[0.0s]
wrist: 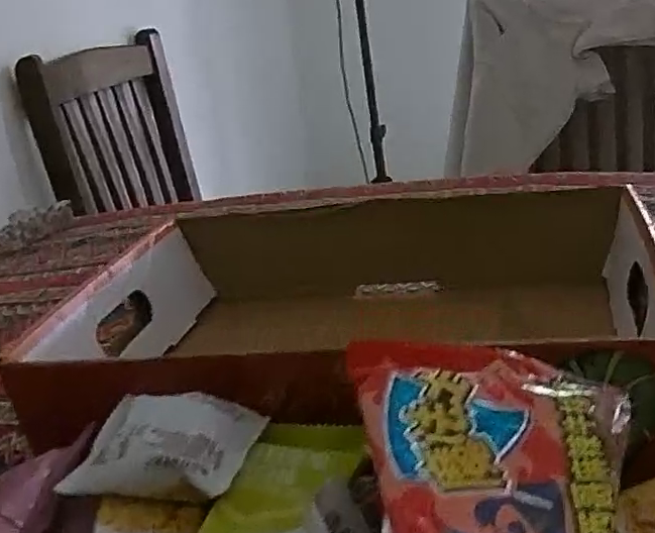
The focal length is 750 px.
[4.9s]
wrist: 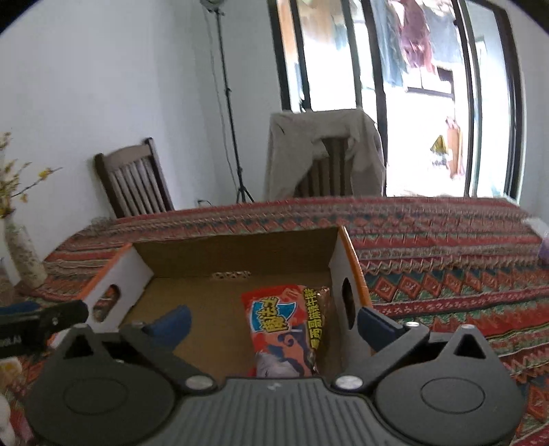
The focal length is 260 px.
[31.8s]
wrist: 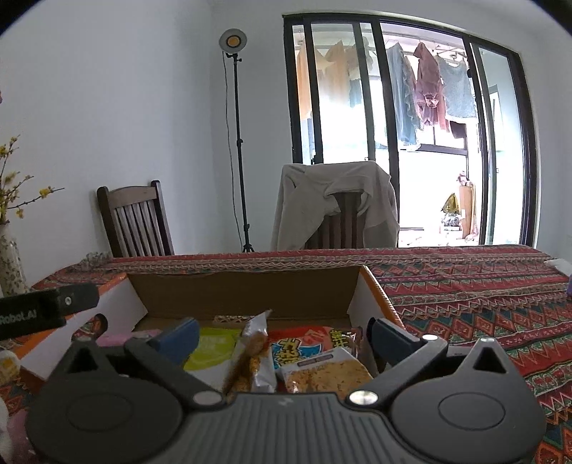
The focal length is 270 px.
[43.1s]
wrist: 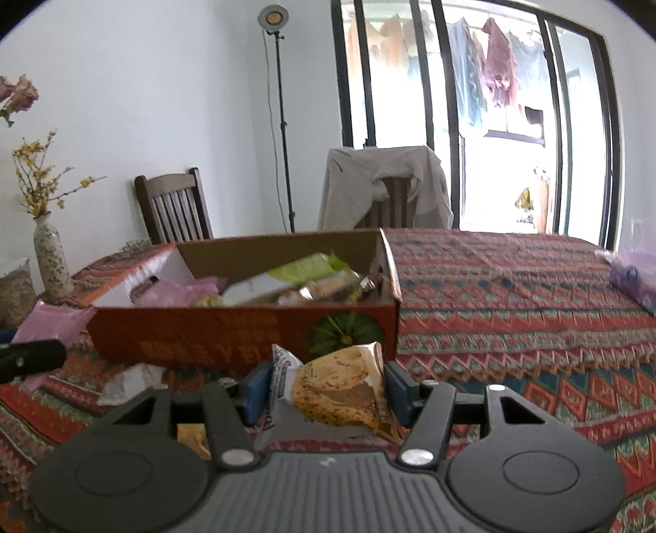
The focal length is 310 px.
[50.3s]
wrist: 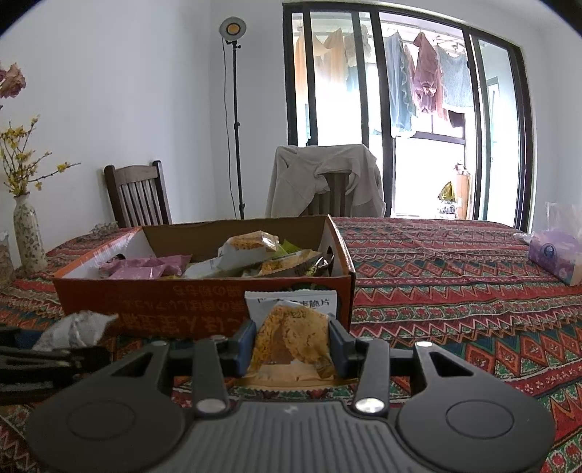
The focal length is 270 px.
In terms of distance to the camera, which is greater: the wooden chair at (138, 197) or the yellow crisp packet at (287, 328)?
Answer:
wooden chair
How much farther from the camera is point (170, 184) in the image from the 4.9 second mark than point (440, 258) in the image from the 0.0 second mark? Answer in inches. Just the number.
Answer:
31.3
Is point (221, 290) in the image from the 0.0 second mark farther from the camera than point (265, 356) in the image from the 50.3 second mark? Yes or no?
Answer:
yes
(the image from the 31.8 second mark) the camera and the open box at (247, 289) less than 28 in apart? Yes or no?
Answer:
yes
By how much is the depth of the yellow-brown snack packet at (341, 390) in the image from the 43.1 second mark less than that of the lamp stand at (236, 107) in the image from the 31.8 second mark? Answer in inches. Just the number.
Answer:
55.2
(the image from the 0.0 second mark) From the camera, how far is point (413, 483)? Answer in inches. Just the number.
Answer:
8.2
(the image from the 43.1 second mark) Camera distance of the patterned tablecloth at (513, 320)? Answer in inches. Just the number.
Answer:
11.8
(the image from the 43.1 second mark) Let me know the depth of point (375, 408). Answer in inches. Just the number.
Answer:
4.3
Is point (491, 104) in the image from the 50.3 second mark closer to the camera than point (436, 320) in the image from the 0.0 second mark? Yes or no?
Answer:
no
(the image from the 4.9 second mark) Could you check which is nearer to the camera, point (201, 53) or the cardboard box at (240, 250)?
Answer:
cardboard box at (240, 250)
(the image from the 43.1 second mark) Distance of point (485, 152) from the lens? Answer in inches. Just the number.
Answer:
115.6
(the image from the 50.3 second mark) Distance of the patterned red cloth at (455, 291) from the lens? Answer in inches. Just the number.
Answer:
12.1
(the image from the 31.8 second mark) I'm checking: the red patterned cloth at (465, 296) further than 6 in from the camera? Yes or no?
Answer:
yes
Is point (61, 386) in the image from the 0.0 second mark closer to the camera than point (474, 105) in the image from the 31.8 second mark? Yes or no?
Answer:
yes
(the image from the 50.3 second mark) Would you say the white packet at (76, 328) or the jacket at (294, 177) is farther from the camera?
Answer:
jacket
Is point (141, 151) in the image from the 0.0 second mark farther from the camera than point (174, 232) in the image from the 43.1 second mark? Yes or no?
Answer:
yes
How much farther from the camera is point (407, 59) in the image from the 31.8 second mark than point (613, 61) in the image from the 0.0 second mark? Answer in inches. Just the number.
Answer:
28.5
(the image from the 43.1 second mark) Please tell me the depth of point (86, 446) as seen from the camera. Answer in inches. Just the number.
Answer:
1.8
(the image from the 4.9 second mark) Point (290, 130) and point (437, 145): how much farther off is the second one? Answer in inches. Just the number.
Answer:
75.6
